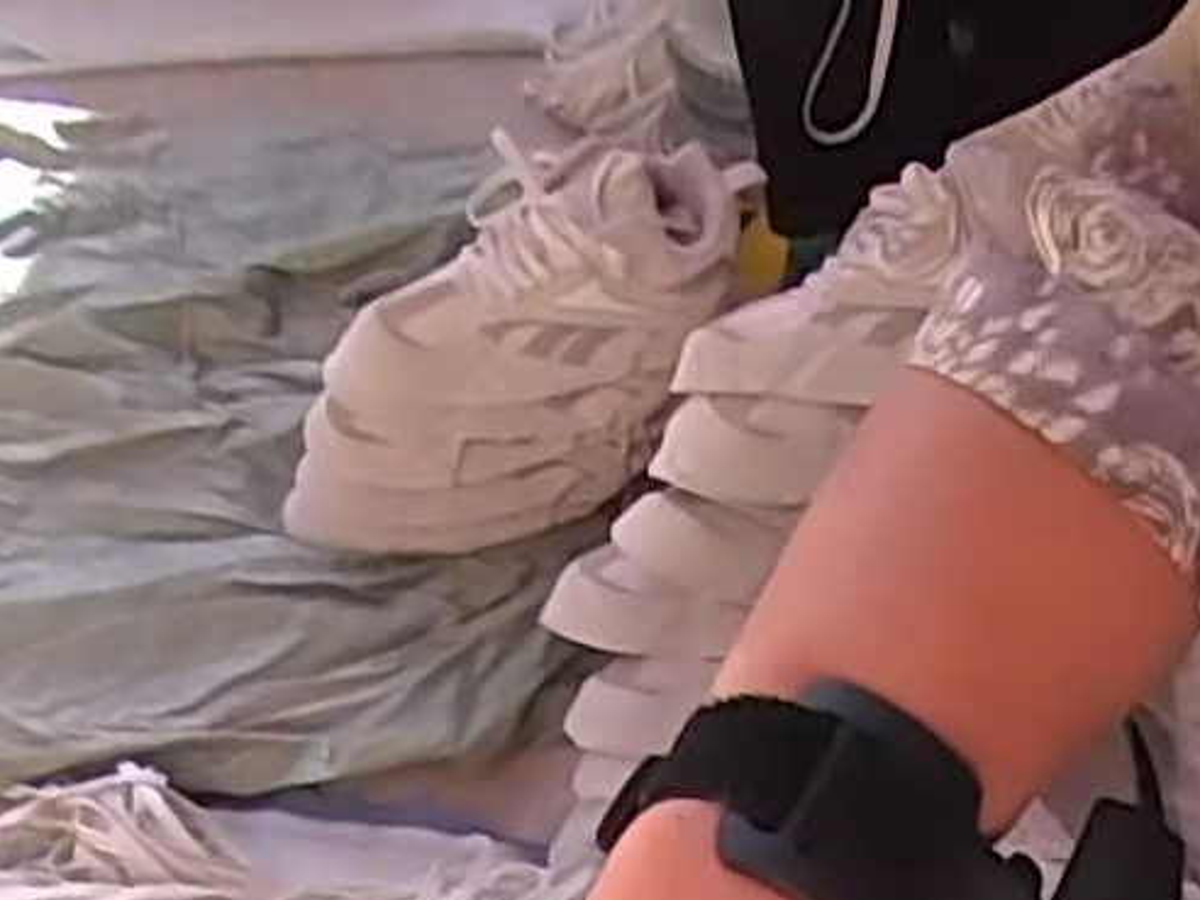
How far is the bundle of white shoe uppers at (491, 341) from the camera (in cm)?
102.3
